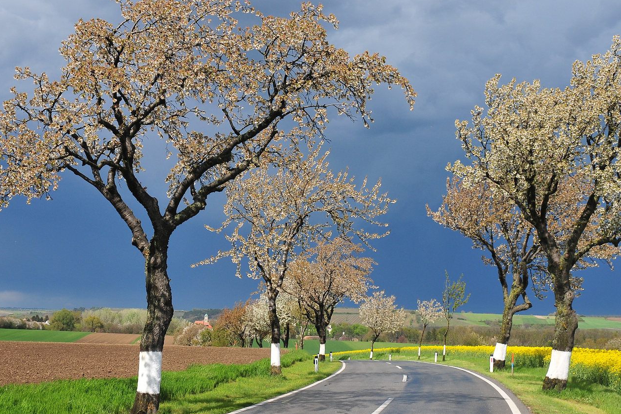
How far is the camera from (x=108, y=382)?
14833mm

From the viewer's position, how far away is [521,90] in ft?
63.6

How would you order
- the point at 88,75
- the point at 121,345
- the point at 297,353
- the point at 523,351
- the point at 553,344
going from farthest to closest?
1. the point at 121,345
2. the point at 297,353
3. the point at 523,351
4. the point at 553,344
5. the point at 88,75

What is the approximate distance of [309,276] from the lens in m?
47.4

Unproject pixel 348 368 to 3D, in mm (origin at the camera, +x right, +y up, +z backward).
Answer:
(2582, -10940, -31342)

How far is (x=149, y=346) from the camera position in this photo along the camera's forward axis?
41.0 feet

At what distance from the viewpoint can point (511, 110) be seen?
18984 mm

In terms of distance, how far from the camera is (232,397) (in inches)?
626

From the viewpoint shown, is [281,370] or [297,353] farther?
[297,353]

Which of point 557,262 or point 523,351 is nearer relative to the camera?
point 557,262

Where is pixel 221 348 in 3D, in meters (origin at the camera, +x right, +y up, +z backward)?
(-10.14, -16.26, -54.38)

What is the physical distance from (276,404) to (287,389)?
4.85 m

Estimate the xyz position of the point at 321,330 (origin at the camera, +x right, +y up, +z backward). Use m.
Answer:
(1.19, -12.56, -47.30)

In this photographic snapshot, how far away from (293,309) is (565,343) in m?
51.7

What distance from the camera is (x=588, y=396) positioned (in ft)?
52.3

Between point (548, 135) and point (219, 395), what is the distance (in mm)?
14847

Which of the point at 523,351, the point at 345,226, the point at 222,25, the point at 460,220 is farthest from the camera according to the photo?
the point at 523,351

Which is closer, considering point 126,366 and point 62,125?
point 62,125

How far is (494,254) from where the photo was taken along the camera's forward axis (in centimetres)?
2712

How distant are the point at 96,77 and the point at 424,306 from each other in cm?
6360

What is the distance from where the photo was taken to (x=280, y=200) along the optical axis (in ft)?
86.2

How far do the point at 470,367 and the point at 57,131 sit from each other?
89.5ft

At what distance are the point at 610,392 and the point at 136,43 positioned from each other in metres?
20.4
